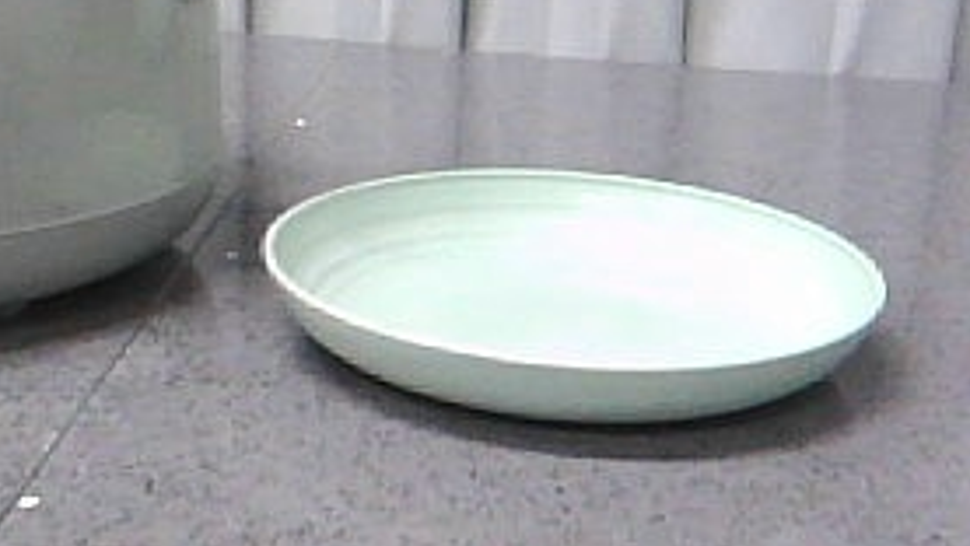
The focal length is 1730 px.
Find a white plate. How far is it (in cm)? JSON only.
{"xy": [562, 295], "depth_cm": 58.1}
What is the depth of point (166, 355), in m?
0.53
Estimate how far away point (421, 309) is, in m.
0.56
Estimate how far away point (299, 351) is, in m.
0.54
